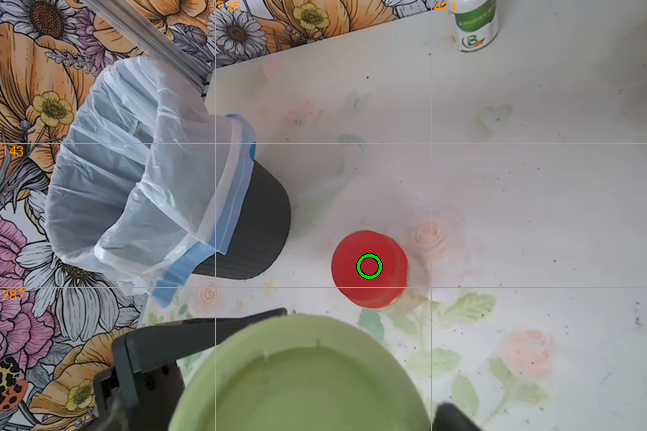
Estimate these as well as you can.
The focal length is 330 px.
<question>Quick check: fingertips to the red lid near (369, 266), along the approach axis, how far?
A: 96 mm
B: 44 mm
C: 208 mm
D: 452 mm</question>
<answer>C</answer>
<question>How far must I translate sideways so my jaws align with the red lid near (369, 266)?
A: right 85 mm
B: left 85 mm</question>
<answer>A</answer>
